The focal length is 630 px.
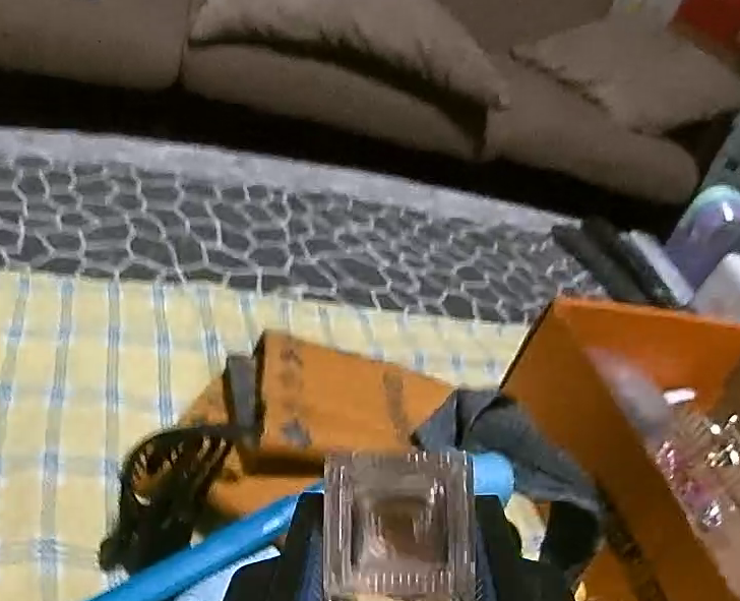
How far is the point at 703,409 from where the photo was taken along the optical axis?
47.3 centimetres

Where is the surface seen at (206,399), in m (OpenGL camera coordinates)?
(-0.082, -0.049, -0.306)

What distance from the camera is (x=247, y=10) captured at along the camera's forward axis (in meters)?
0.861

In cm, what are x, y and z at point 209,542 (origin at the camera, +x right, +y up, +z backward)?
(-6.0, -8.8, -21.4)

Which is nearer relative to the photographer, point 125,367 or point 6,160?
point 125,367

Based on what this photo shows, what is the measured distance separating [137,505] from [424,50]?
896mm

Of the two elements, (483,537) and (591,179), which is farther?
(591,179)

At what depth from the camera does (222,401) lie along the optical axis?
0.301m

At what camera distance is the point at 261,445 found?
0.748ft

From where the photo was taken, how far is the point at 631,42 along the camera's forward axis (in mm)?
1508

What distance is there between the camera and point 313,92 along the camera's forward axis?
95.0 centimetres

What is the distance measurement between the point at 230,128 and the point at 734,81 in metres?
1.259

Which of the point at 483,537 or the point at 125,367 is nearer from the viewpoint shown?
the point at 483,537

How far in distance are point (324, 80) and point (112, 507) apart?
2.713ft

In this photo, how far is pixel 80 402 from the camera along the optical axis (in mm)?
283

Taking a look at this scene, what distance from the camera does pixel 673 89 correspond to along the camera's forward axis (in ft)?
4.416

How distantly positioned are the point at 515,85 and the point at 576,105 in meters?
0.170

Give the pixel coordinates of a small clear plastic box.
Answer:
(399, 534)
